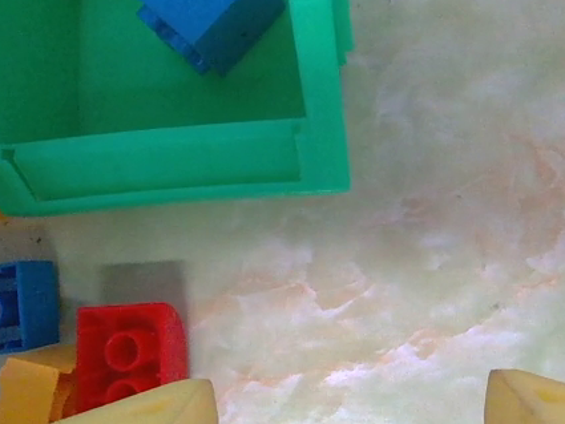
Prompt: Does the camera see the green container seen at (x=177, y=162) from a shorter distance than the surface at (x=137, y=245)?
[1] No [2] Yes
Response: 2

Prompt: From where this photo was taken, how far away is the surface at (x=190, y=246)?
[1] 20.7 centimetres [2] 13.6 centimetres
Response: 1

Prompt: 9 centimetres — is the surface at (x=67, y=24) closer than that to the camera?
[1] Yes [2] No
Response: 2

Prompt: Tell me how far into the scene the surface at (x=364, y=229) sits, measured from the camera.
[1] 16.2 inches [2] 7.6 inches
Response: 2

